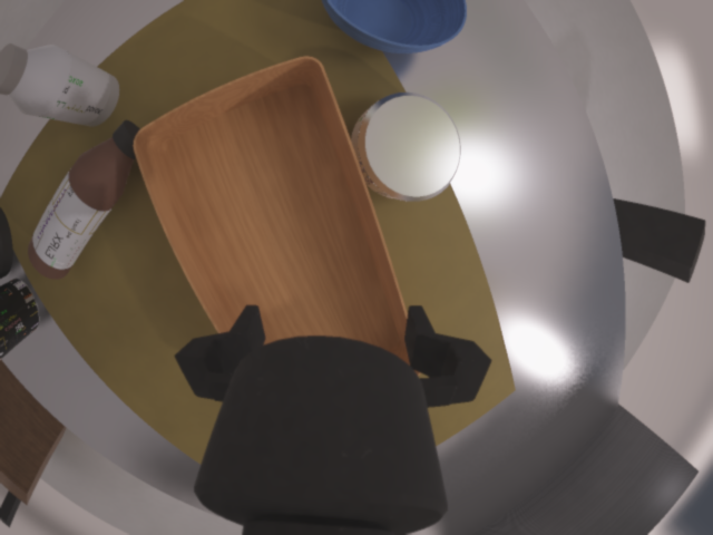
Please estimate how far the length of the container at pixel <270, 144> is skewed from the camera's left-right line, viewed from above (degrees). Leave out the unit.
71
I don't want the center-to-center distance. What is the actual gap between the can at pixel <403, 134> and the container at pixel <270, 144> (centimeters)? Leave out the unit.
0.8
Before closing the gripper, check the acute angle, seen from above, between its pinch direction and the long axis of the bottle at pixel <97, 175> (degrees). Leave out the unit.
35
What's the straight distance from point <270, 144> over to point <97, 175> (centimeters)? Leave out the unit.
13.5
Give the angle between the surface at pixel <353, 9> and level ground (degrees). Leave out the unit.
0
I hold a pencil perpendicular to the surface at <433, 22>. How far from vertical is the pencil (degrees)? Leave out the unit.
54
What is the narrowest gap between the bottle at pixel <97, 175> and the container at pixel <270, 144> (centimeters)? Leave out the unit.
0.5
